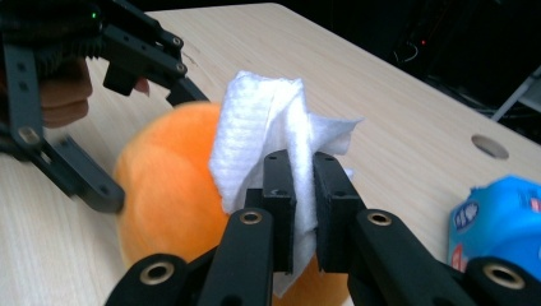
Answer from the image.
Give the depth of the point at (415, 156) relative to the camera. (Unit: centimetres) Round it. Format: JSON Answer: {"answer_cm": 34}
How far is the point at (357, 115) from where the picture was taken, in centimetres? Round it. Format: JSON Answer: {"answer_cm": 38}
Say whether the point at (46, 241) sits closer to the lens than the point at (199, 161) does. Format: JSON Answer: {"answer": false}
Is it the point at (334, 13) or the point at (490, 168) that's closer to the camera? Format: JSON Answer: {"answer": "point at (490, 168)"}
